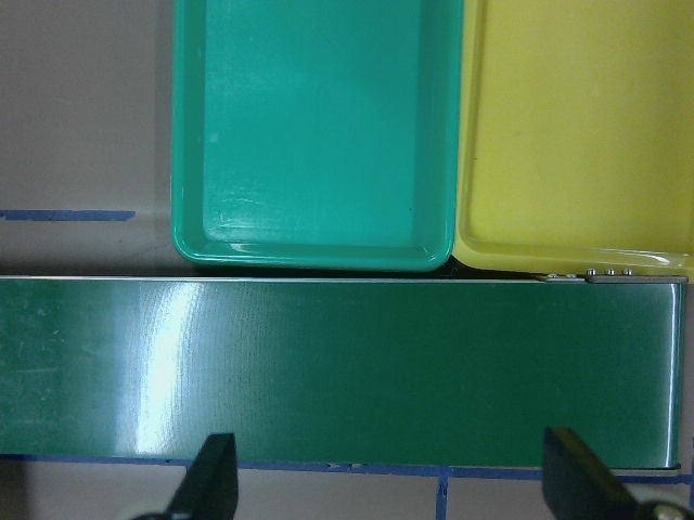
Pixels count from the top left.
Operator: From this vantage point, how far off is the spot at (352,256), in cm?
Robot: Roughly 44.8 cm.
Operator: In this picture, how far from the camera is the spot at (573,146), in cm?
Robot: The camera is 45.5 cm from the spot at (573,146).
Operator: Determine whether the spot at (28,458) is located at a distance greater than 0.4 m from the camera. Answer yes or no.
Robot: Yes.
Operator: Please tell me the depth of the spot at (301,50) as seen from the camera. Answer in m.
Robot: Somewhere near 0.457 m.
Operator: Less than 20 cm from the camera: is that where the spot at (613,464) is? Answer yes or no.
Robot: No.
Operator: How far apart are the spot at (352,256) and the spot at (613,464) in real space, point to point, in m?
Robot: It's about 0.269 m.
